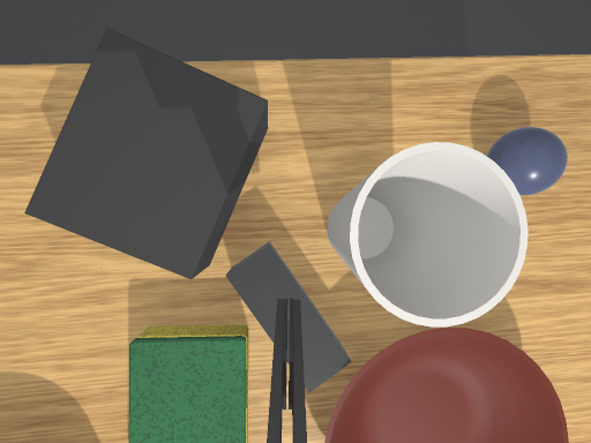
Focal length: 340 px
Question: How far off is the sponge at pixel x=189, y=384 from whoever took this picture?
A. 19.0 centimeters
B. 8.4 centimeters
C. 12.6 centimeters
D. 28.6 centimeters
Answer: A

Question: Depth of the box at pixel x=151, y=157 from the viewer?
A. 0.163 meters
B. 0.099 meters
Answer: A

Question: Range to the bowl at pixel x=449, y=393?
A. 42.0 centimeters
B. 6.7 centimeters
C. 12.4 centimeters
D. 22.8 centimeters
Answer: D

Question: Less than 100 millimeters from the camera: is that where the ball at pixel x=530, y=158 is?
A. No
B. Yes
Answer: A

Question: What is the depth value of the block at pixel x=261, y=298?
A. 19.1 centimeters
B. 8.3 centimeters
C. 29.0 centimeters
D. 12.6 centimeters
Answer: A

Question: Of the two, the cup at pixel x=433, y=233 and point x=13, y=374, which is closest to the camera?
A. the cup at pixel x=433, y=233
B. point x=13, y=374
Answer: A

